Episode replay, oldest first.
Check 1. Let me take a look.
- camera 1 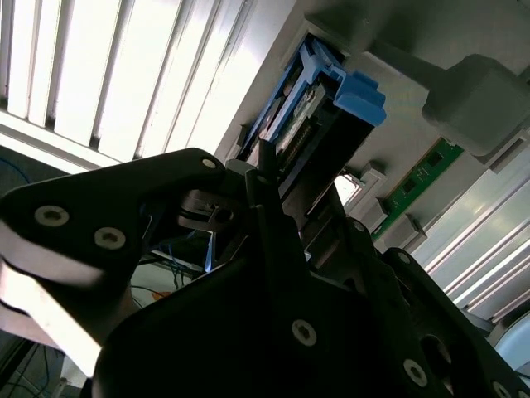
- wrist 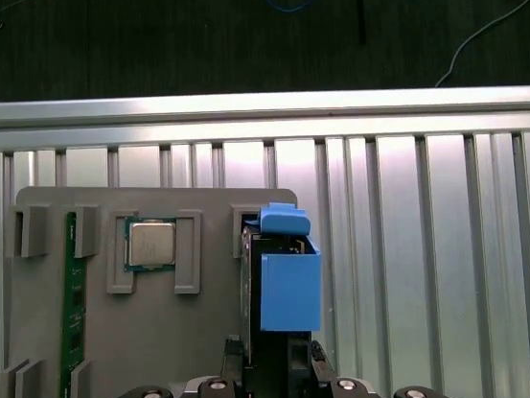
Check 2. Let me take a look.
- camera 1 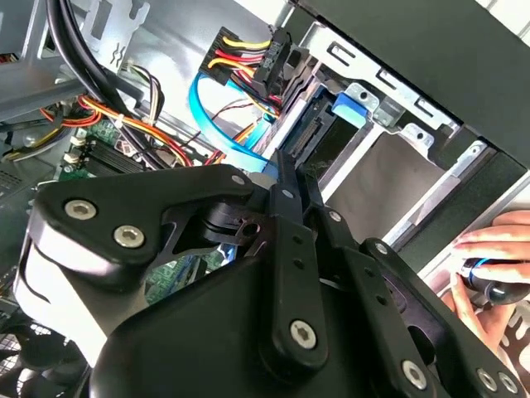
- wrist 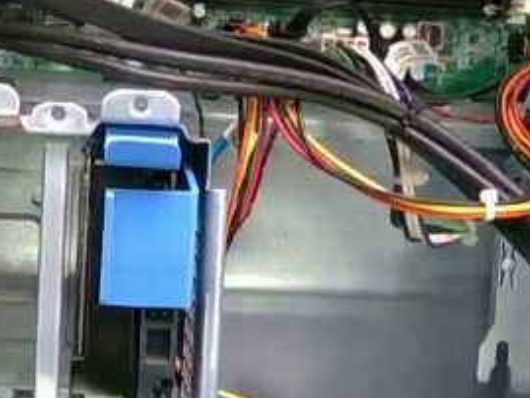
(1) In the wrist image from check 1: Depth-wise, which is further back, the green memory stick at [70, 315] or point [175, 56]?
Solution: That would be point [175, 56].
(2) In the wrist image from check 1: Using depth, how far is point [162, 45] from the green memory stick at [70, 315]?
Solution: I get 100.9 centimeters.
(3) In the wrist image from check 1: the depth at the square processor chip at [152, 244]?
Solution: The camera is 26.5 centimeters from the square processor chip at [152, 244].
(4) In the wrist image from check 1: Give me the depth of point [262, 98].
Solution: 29.1 centimeters or so.
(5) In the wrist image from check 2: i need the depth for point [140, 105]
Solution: The camera is 17.1 centimeters from point [140, 105].
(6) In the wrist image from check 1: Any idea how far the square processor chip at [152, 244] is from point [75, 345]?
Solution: The distance is about 8.5 centimeters.
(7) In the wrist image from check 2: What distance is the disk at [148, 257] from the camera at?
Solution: 17.3 centimeters or so.
